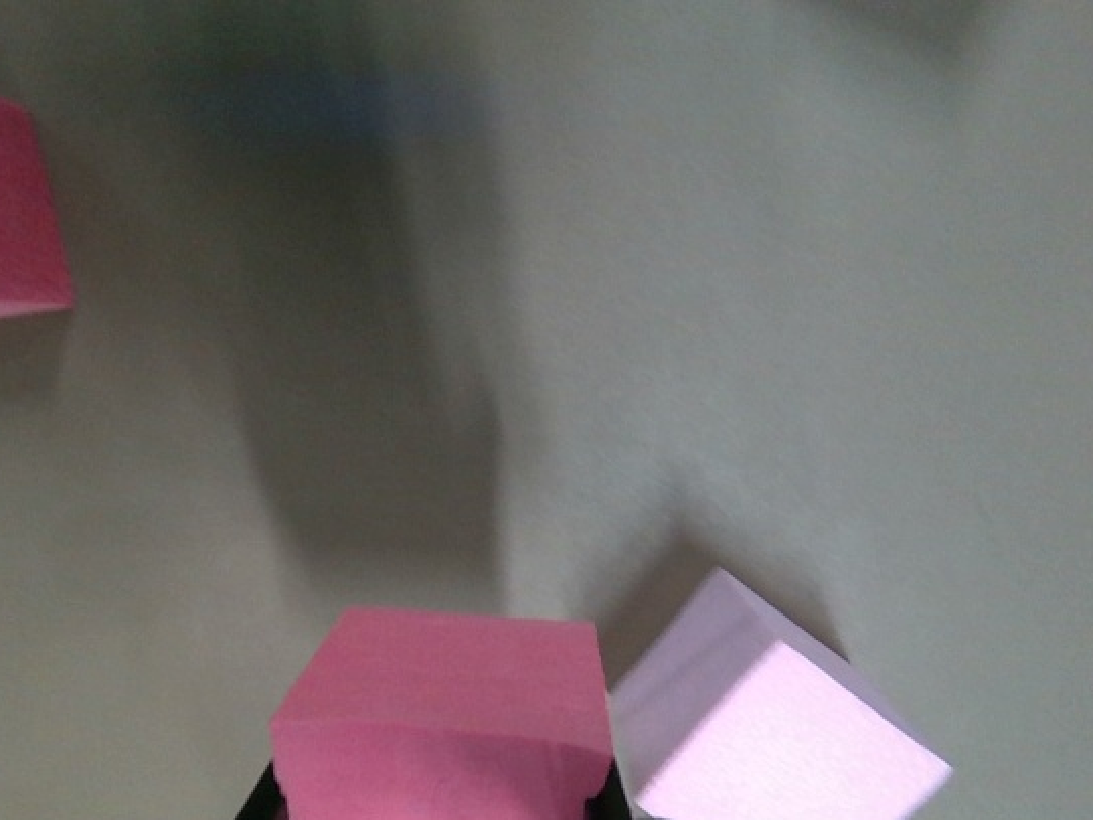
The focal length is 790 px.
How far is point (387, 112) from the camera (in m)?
0.233
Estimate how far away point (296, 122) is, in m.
0.235
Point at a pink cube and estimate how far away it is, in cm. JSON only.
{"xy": [444, 750], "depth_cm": 13.0}
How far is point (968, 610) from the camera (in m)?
0.257
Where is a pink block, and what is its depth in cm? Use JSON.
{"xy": [760, 740], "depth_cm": 20.2}
